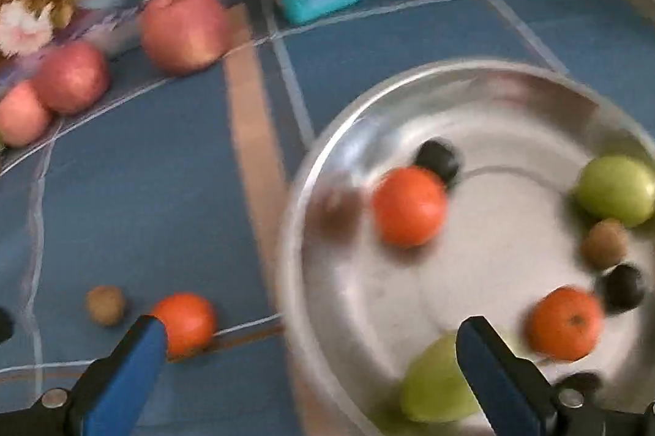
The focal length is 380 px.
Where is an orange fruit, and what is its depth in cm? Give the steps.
Pixel: (407, 197)
Edges: (409, 166), (409, 247)
Size in pixels = 247 - 166 = 81 px
Physical size ≈ 4.0 cm
Distance = focal length × physical size / size in pixels = 380 × 4.0 / 81 = 18.8 cm
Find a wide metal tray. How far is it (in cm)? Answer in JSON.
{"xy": [360, 304], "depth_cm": 18.9}
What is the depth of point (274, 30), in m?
0.300
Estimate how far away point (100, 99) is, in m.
0.317
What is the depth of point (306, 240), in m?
0.183
